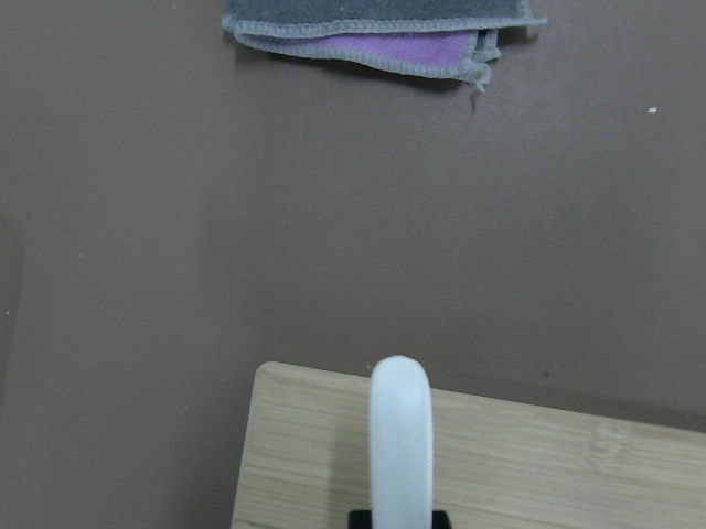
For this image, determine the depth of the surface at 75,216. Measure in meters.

About 0.242 m

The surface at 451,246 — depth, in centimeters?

About 22.7 cm

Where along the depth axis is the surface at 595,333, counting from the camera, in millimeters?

About 220 mm

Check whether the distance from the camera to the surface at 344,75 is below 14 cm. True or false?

False

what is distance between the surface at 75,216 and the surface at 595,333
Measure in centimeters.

About 24.3 cm

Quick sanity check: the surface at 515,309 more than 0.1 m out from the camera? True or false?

True

